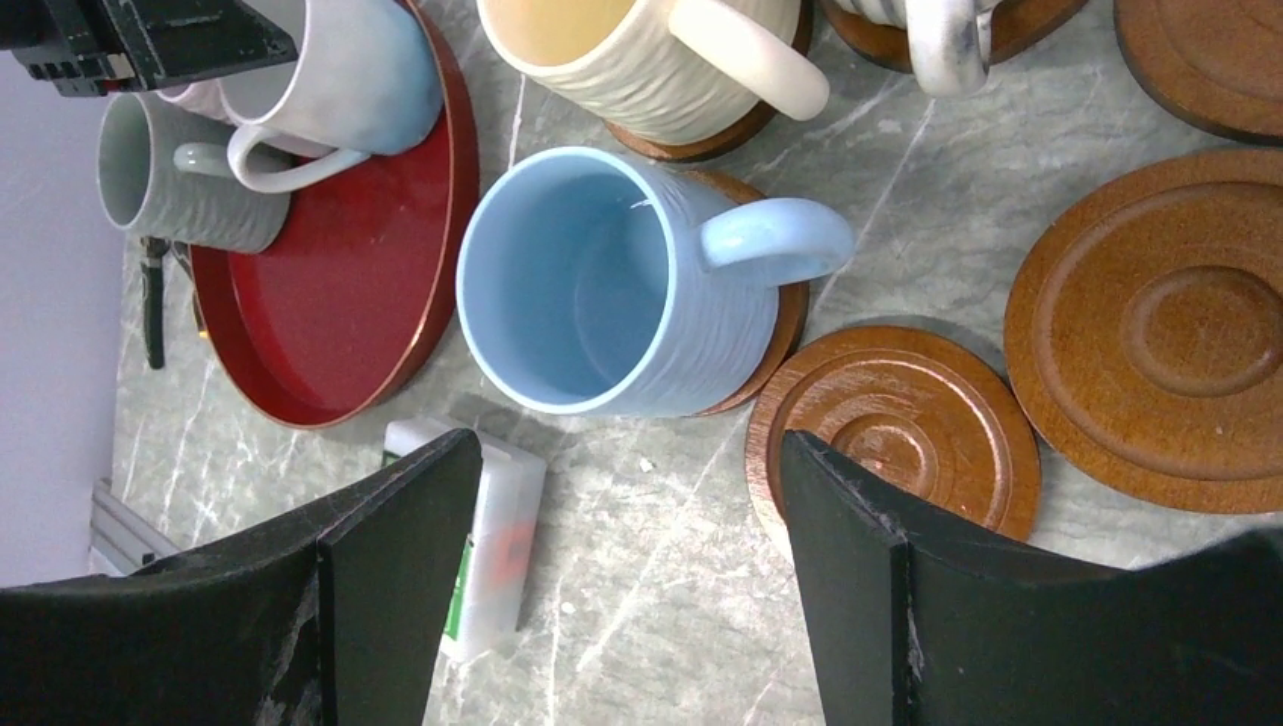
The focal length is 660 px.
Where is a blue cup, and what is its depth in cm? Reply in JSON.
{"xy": [583, 289], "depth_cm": 30.3}
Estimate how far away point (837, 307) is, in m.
0.268
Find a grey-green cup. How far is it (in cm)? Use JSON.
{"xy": [182, 188], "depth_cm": 41.0}
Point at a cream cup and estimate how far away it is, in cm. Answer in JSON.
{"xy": [636, 52], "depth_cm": 21.4}
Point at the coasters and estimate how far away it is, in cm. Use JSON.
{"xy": [769, 345], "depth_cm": 27.1}
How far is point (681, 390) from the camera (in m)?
0.235
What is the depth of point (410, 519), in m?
0.109
